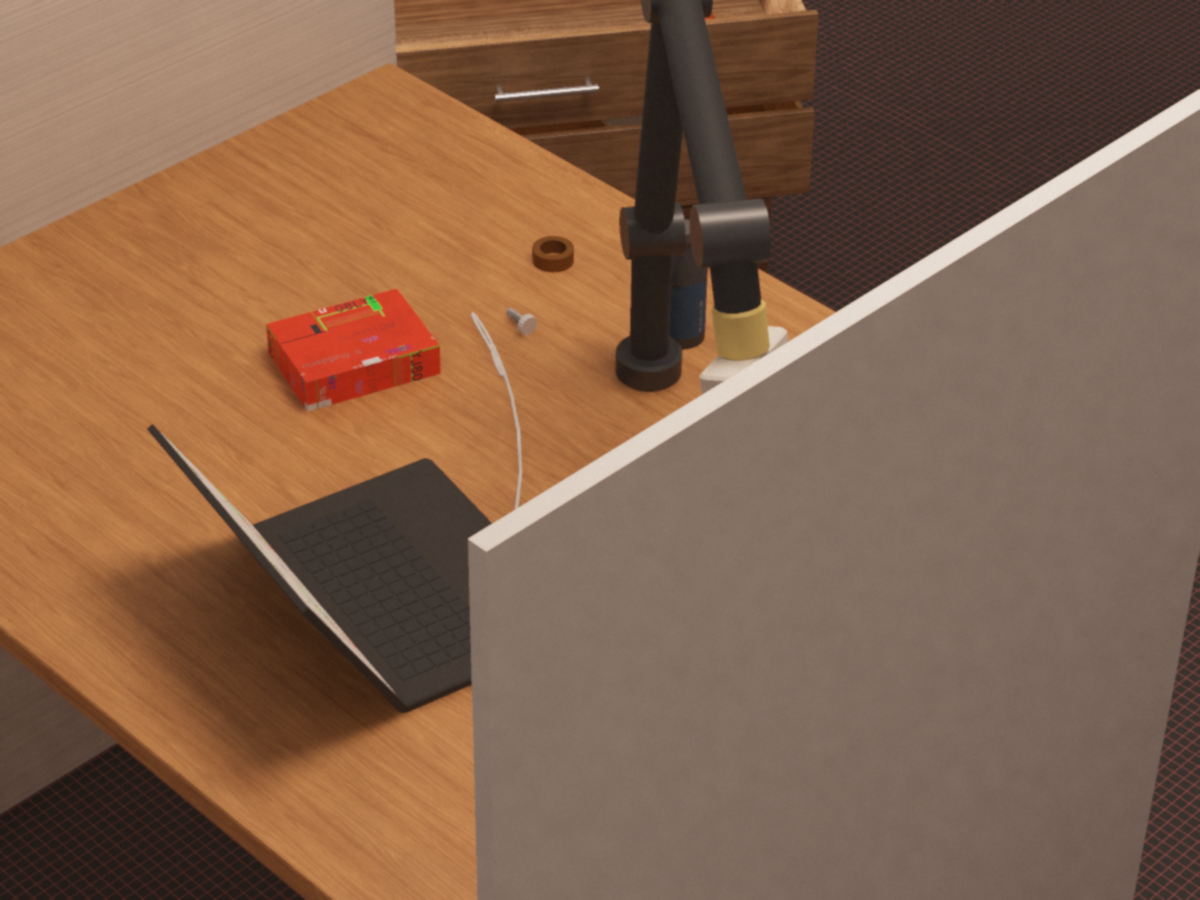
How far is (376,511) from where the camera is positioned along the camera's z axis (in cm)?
295.2

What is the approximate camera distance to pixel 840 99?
5.318 metres

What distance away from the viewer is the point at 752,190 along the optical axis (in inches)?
164.24

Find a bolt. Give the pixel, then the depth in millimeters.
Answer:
(523, 321), 3209 millimeters

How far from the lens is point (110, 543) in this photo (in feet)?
9.602

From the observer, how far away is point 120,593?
286.5cm

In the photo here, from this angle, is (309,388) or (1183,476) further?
(309,388)

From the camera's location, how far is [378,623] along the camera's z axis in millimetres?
2814

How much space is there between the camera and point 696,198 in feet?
13.650

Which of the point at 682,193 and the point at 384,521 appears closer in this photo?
the point at 384,521

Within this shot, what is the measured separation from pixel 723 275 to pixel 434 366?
0.696m

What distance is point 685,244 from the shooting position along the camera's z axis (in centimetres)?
303.0

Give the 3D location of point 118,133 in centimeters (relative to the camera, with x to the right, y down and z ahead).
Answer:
(-59.0, -38.8, 340.7)

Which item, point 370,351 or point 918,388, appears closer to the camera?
point 918,388

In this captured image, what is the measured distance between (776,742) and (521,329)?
841 millimetres

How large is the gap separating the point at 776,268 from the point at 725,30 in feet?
3.032

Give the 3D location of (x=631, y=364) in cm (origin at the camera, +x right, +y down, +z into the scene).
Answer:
(3.5, -9.6, 312.4)

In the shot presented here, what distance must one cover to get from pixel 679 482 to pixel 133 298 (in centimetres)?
125.3
